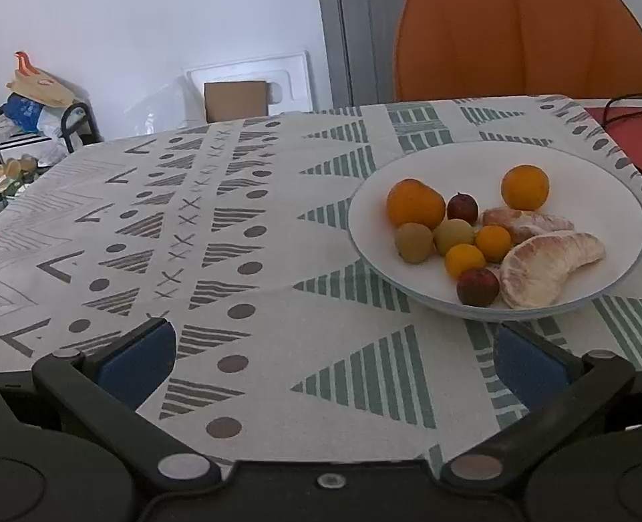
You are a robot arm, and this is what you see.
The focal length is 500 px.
camera to the fruits at (x=478, y=239) distance pls
Answer in mm.
=> 320 mm
Estimate the camera's range to the surface at (x=160, y=78). Answer in mm.
=> 1780 mm
Compute the depth of the plate at (x=612, y=197) in camera coordinates. Answer in mm.
=> 315 mm
Could you figure out which of the orange chair at (x=525, y=29) and the surface at (x=635, y=289) is farther away?
=> The orange chair at (x=525, y=29)
quick q: the surface at (x=114, y=56) farther from cam than the surface at (x=124, y=247)? (Y/N)
=> Y
The surface at (x=635, y=289) from the fruits at (x=478, y=239), distance in mm?
=> 115 mm
How far does the surface at (x=413, y=202) lie from the point of view of this shot in mm?
=> 341 mm
Range to the surface at (x=343, y=377) in mm?
=> 273 mm
